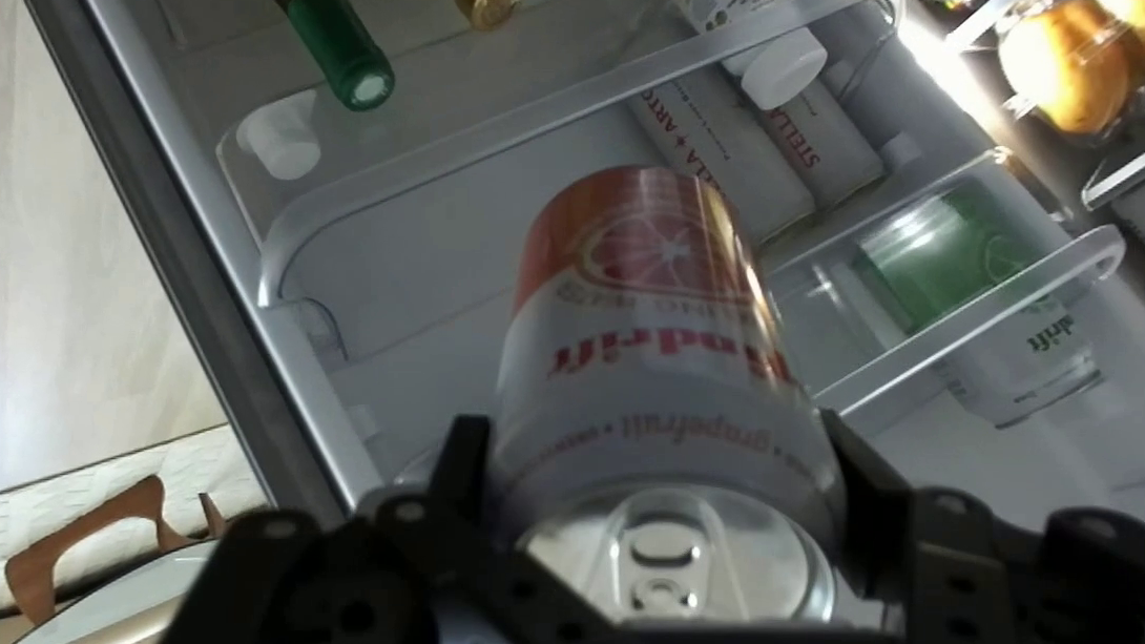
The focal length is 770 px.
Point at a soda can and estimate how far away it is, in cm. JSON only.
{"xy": [668, 486], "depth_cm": 12.4}
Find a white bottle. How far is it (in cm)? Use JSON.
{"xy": [779, 64], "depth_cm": 42.5}
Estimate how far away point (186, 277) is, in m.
0.40
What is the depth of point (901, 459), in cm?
39.4
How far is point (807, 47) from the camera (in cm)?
42.1
